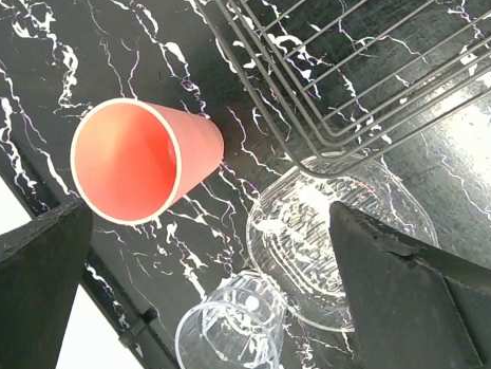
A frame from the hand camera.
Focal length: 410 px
Considering only the image's vertical axis, the way the salmon-pink cup lies from the dish rack at (359,34) is down.
Left/right direction to push the salmon-pink cup to the dish rack at (359,34): right.
